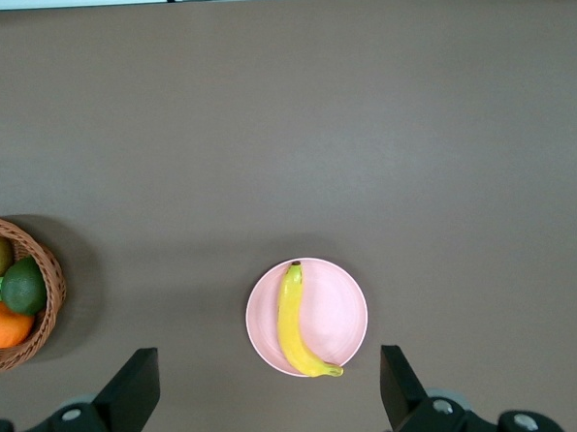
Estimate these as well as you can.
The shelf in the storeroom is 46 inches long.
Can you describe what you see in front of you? I see a plain grey surface with a yellow banana lying on a round pink plate. At the left edge is part of a brown basket holding a dark green item, an orange one and another partly hidden item. Two dark gripper fingers reach in from the bottom of the view.
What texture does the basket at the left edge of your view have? It has a woven, wicker-like texture.
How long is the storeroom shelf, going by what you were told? 46 inches.
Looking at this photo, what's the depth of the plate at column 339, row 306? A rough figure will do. 621 mm
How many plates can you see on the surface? There is one plate.
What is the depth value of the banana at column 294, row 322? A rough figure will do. 601 mm
